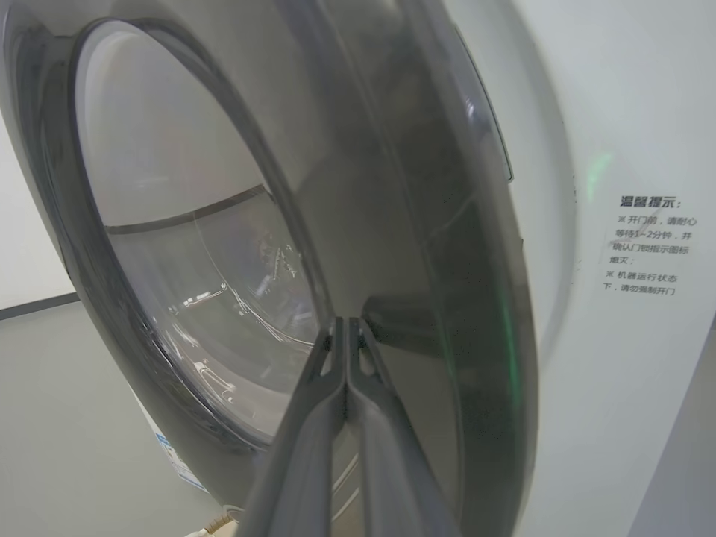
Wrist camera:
I'd like to know which is nearer the camera: the spot at x=570, y=40 or the spot at x=575, y=223.
Answer: spot at x=570, y=40
Which one is closer up, the spot at x=26, y=272 or the spot at x=100, y=401?
Answer: spot at x=100, y=401
From where this photo was taken, how far away is the spot at x=32, y=350? I need it in millimetres.
Answer: 1065
How far apart are the spot at x=32, y=350 and the spot at x=702, y=253 in real space, point to point? I need it in millimetres.
Answer: 1509
camera to the spot at x=702, y=253 distance pls
I need it in millimetres.
Answer: 149
Along the viewing direction, how far away is the spot at x=700, y=159? I need it in millimetres.
Answer: 138
